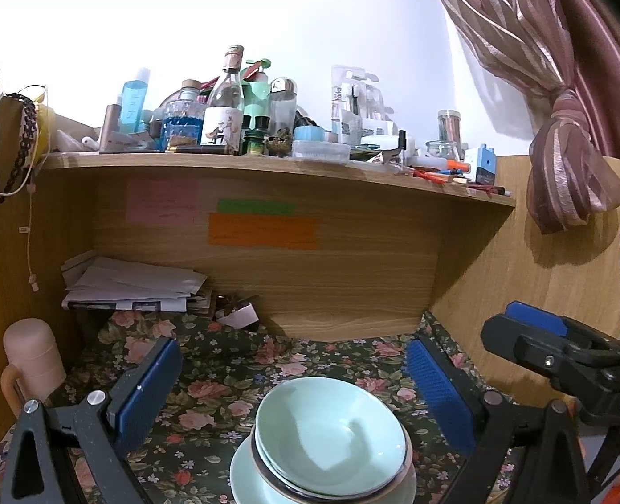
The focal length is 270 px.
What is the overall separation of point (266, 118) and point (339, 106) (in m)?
0.163

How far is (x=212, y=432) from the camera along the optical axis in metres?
0.279

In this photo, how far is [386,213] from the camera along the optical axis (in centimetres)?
56.4

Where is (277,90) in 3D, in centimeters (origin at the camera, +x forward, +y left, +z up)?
(37.3, 4.7, 25.3)

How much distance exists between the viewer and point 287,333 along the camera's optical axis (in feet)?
1.868

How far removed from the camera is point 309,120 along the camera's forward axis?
0.428 metres

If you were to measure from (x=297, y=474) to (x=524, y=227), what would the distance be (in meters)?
0.488

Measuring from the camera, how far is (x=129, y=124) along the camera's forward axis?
1.042 feet

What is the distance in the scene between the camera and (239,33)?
42.8 centimetres

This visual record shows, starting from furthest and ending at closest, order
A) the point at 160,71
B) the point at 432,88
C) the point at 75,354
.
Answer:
the point at 432,88, the point at 160,71, the point at 75,354

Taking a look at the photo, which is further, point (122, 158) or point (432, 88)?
point (432, 88)

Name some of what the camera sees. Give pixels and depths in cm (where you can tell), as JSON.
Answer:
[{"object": "dusty-pink striped curtain", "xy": [562, 108]}, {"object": "stacked bowls", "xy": [331, 437], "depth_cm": 24.4}, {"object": "dark green tablecloth", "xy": [224, 375], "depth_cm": 40.9}]

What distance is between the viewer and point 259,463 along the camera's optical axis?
165 mm

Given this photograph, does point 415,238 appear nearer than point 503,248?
No

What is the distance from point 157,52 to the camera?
1.293 ft

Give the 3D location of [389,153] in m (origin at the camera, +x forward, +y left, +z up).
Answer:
(0.327, -0.103, 0.126)

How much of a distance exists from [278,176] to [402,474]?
369 mm

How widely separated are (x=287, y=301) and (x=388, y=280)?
232mm
